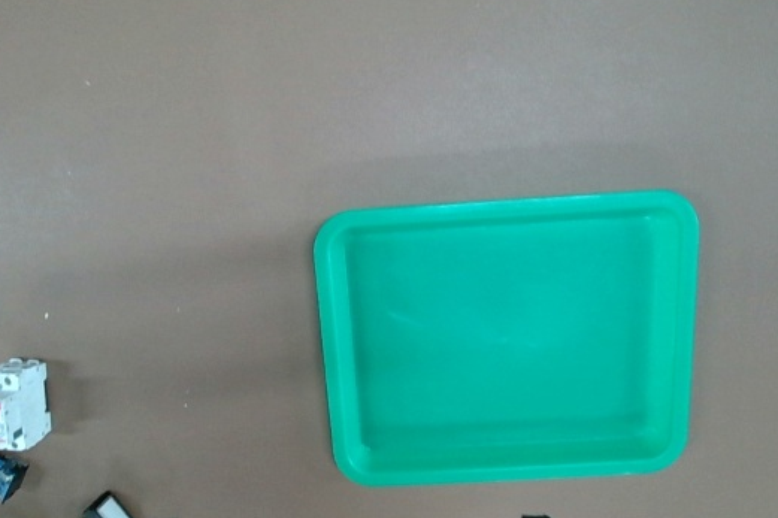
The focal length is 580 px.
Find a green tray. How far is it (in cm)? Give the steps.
Pixel: (509, 338)
Opposite edges: (324, 352), (692, 329)
Size in pixels = sqrt((692 - 324)^2 + (352 - 329)^2) = 369 px
Real size ≈ 33.0 cm
Distance from the camera = focal length * real size / size in pixels = 580 * 33.0 / 369 = 51.9 cm
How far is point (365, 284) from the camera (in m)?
0.538
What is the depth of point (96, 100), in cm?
50.5
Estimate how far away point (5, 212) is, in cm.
53.1
